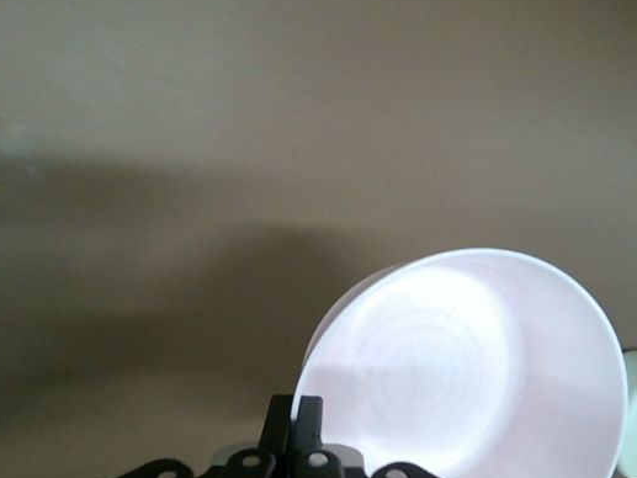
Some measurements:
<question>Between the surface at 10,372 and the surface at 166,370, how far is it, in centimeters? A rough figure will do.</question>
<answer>Around 7 centimeters, point to point.</answer>
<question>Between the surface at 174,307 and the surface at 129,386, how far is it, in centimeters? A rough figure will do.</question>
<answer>Around 5 centimeters, point to point.</answer>
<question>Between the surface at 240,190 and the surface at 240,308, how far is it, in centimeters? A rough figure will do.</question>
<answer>Around 7 centimeters, point to point.</answer>
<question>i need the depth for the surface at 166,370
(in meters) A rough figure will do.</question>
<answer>Somewhere near 0.26 meters.</answer>
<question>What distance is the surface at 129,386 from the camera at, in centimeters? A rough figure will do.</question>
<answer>The surface at 129,386 sits about 26 centimeters away.</answer>
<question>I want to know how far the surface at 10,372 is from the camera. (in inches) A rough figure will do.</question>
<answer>Around 9 inches.</answer>
